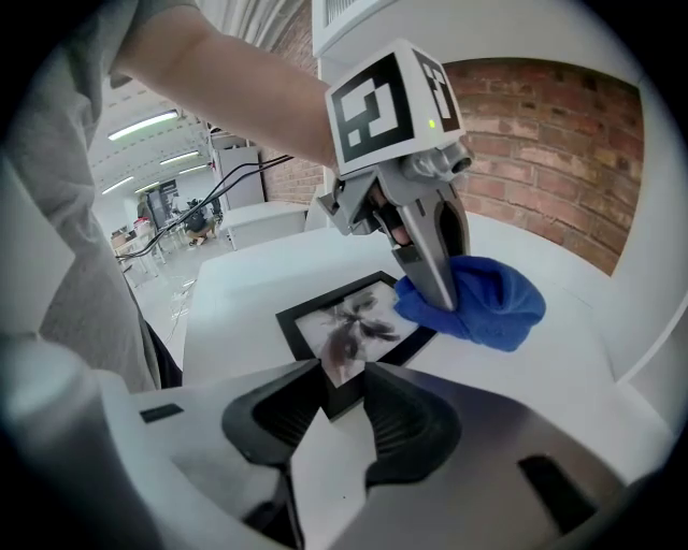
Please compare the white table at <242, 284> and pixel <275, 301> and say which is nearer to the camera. Pixel <275, 301>
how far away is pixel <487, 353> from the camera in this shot 12 centimetres
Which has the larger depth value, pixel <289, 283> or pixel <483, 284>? Pixel <289, 283>
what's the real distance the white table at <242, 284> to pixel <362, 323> 20 centimetres
